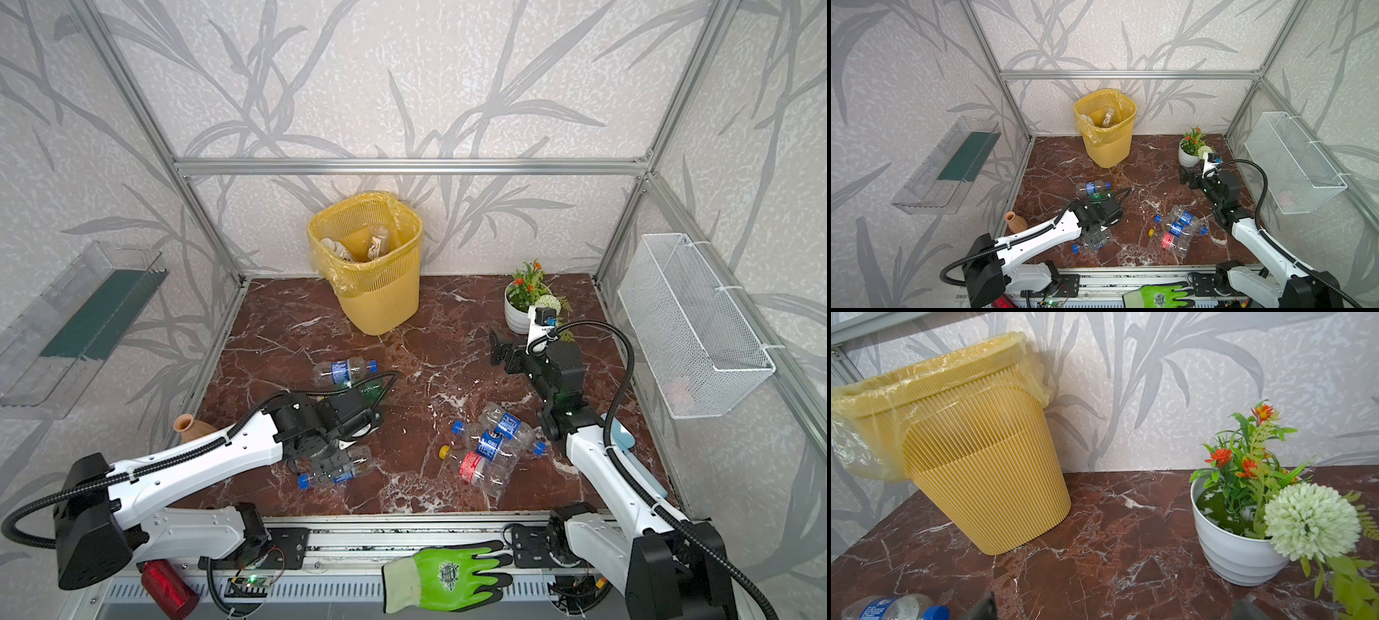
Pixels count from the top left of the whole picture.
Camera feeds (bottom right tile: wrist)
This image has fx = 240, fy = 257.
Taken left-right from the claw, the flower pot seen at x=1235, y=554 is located 13.9 centimetres to the right.
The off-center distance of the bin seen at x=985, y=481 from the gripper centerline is 18.1 centimetres to the left.
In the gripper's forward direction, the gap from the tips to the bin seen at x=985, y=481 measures 25.3 centimetres.
